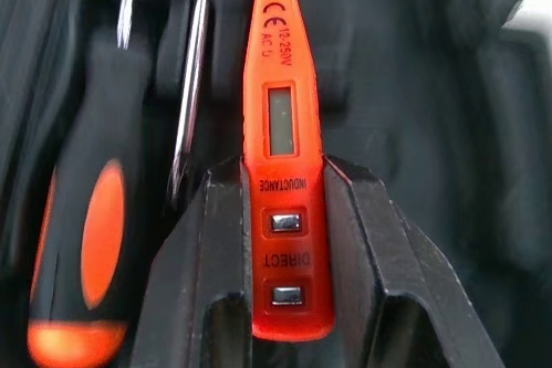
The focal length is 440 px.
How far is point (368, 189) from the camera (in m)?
0.078
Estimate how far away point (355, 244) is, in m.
0.068
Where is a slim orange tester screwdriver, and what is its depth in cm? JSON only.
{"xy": [293, 306], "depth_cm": 8.4}
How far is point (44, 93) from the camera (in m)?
0.111
